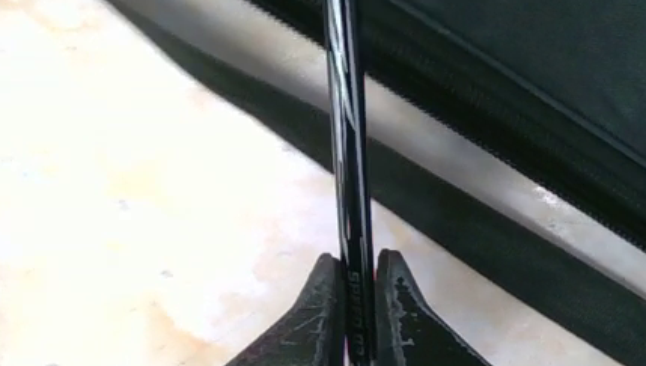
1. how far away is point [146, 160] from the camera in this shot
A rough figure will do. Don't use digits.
Eighteen centimetres.
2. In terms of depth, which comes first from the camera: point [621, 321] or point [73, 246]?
Point [621, 321].
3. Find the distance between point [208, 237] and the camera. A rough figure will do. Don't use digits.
Eighteen centimetres.
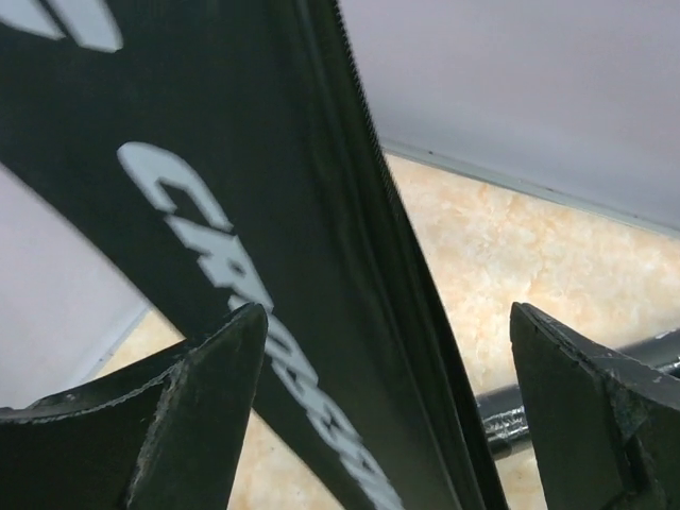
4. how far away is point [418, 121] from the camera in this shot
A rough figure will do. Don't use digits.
Seventy-six centimetres.
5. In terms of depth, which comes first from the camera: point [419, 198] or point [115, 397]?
Point [115, 397].
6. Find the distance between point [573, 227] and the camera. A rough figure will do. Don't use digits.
Sixty-three centimetres.
